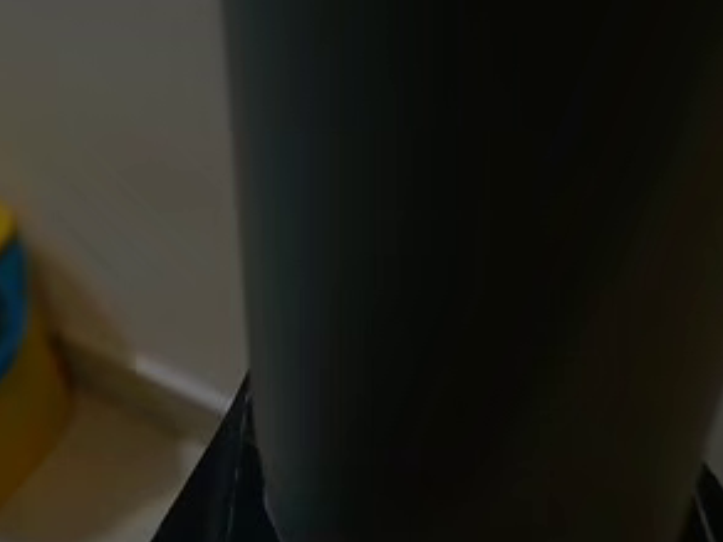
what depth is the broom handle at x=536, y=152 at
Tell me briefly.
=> In this image, the depth of the broom handle at x=536, y=152 is roughly 4.8 centimeters.
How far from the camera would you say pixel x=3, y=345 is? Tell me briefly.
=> Pixel x=3, y=345 is at a depth of 89.2 centimeters.
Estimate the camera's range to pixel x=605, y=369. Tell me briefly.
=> From where the picture was taken, pixel x=605, y=369 is about 5.5 centimeters away.
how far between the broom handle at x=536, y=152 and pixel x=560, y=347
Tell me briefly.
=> The 3D distance between the broom handle at x=536, y=152 and pixel x=560, y=347 comes to 1.2 centimeters.
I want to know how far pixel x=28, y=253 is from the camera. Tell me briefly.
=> From where the picture was taken, pixel x=28, y=253 is about 97.6 centimeters away.
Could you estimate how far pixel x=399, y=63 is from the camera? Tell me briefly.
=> In camera coordinates, pixel x=399, y=63 has a depth of 4.7 centimeters.
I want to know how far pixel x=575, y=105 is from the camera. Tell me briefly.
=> The z-distance from the camera to pixel x=575, y=105 is 4.7 centimeters.
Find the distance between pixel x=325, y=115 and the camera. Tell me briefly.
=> Along the camera's viewing axis, pixel x=325, y=115 is 5.0 centimeters out.
